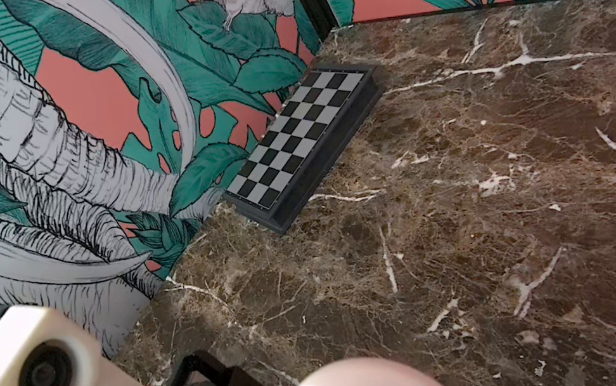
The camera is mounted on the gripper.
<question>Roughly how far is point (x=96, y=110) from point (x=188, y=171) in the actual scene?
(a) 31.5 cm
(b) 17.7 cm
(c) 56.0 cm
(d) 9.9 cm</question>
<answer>b</answer>
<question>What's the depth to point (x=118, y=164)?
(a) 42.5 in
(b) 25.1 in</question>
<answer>b</answer>
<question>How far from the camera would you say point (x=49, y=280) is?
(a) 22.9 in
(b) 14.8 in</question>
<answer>a</answer>
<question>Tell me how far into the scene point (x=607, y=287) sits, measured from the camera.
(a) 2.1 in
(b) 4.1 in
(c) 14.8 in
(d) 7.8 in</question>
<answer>c</answer>
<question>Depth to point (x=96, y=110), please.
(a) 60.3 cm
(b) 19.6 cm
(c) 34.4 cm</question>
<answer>a</answer>
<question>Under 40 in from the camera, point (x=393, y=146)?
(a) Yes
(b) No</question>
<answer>a</answer>
